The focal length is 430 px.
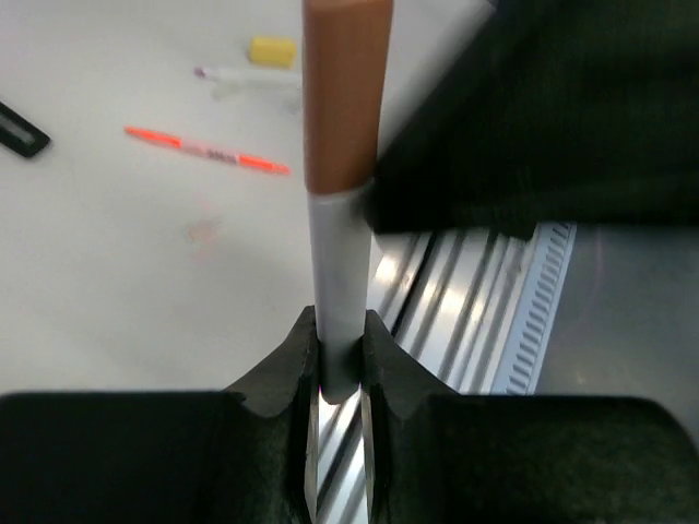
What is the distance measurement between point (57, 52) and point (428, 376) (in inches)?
16.78

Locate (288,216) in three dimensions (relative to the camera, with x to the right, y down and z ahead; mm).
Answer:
(-53, -42, 364)

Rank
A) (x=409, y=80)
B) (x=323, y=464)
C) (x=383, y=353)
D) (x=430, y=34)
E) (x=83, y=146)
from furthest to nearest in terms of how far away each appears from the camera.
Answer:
(x=430, y=34) → (x=409, y=80) → (x=83, y=146) → (x=323, y=464) → (x=383, y=353)

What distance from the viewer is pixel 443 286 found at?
387mm

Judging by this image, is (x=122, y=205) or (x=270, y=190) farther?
(x=270, y=190)

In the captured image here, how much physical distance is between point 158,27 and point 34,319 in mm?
280

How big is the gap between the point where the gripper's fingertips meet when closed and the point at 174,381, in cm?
20.3

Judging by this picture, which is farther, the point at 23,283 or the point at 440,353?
the point at 440,353

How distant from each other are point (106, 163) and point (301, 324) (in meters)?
0.294

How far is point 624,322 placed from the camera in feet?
1.400

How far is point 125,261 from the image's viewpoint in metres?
0.315

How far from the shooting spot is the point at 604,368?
40.3 centimetres

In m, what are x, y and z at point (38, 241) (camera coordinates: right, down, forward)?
(-0.225, -0.018, 0.303)

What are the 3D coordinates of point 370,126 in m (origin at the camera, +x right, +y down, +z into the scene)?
(0.003, -0.023, 0.070)

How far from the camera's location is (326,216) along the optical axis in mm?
83

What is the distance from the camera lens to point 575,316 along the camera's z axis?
0.413 meters

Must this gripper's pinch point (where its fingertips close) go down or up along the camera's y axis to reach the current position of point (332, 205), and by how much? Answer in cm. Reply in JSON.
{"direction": "up", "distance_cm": 3.1}

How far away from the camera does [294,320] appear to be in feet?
1.104

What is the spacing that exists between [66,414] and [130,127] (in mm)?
378

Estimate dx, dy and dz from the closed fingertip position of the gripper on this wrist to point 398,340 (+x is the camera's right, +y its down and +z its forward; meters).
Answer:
(0.041, 0.043, 0.208)

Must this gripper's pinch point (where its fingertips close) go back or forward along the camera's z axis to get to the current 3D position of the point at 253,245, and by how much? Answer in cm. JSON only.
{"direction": "forward", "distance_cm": 19.8}

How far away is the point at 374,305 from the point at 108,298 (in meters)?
0.202

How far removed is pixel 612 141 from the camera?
0.053 meters

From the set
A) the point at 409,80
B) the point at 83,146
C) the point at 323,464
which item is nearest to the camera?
the point at 323,464

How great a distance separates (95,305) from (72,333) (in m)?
0.023

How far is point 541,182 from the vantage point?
56 millimetres

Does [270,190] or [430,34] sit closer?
[270,190]
